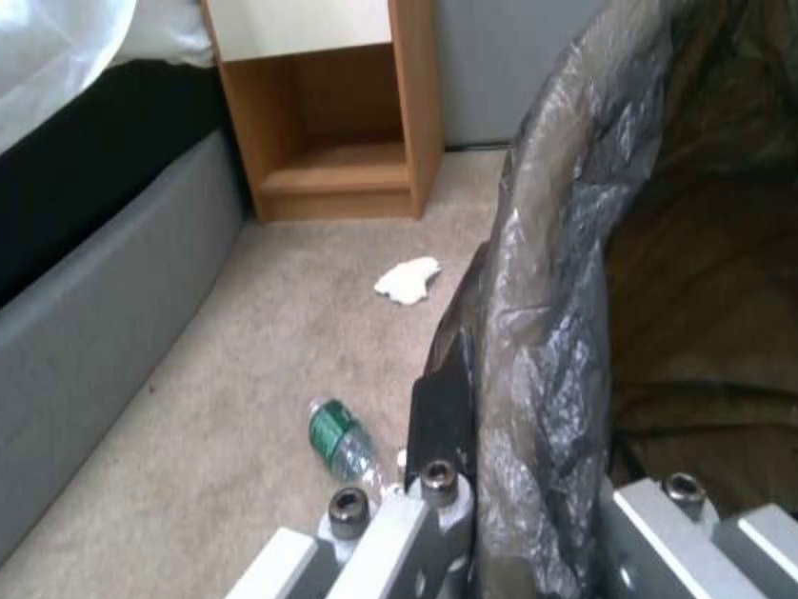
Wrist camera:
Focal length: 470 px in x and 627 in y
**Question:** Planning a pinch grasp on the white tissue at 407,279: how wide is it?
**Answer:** 4.5 inches

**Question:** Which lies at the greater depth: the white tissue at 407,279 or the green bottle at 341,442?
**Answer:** the white tissue

